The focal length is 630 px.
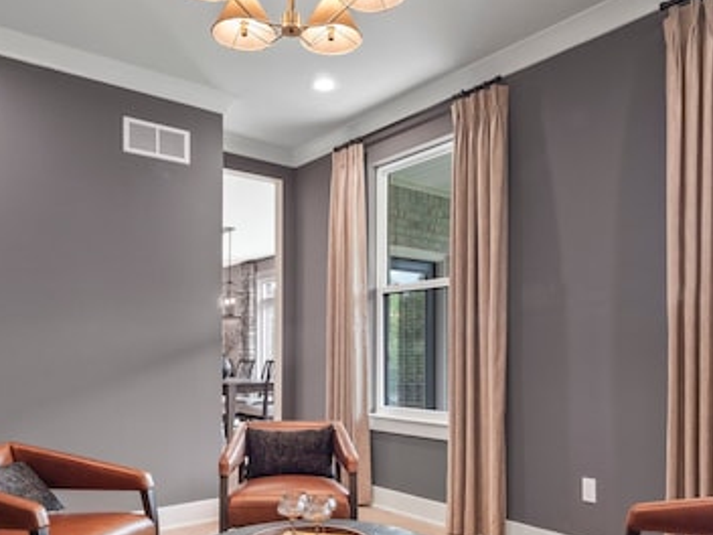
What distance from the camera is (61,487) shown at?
2840mm

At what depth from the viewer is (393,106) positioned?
4700mm

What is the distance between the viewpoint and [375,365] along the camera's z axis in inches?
190

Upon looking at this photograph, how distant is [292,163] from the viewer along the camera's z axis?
5725 millimetres

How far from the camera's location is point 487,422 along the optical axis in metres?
3.64

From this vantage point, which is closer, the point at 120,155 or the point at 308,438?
the point at 308,438

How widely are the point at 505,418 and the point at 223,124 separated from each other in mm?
2938

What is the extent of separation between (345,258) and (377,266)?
255 millimetres

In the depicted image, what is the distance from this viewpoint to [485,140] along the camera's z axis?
3893 millimetres

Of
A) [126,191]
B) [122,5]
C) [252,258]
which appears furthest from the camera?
[252,258]

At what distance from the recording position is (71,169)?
12.9 ft

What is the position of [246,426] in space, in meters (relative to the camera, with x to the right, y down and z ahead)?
(-0.62, 0.91, 3.51)

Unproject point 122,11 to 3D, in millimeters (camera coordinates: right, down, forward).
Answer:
(-1219, -1312, 3525)

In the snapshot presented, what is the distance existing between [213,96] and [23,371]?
218 cm

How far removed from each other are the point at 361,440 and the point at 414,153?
6.95 ft

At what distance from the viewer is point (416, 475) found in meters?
4.26

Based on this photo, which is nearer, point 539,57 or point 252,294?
point 539,57

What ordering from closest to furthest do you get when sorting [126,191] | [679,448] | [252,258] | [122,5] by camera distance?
[679,448] < [122,5] < [126,191] < [252,258]

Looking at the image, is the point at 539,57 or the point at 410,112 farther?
the point at 410,112

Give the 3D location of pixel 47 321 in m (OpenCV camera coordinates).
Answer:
(-1.80, 0.33, 3.71)

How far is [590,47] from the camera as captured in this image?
3.52 meters

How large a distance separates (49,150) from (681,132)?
134 inches

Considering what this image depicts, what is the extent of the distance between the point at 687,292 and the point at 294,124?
3264 mm
